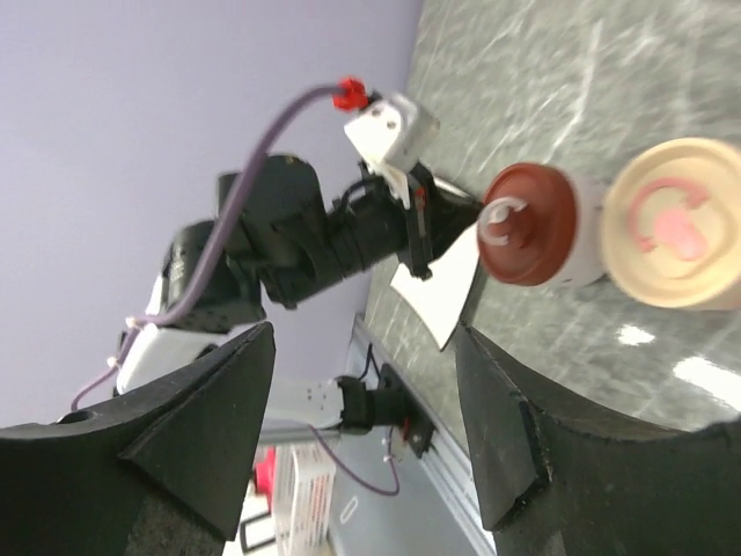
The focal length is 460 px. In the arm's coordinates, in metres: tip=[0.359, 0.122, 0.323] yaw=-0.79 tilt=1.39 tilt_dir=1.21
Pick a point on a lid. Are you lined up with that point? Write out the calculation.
Lid: at (526, 234)
Spot straight below the gripper: right of the picture
Gap right in the picture ~ -0.167 m
Gap up in the picture ~ 0.114 m
Picture right, in the arm's axes = (cos(yaw), sin(yaw)) = (cos(-0.79), sin(-0.79)) = (0.704, -0.710)
Picture up, in the arm's axes = (-sin(yaw), cos(yaw)) = (0.710, 0.704)
Move = gap right * picture right + gap up * picture up = -0.167 * (0.704, -0.710) + 0.114 * (0.710, 0.704) = (-0.037, 0.199) m
New position = tip + move = (0.359, 0.122) + (-0.037, 0.199) = (0.322, 0.321) m
Length of the move = sqrt((-0.037)**2 + 0.199**2) = 0.202 m
Lined up (within 0.02 m)? 0.202 >= 0.02, so no
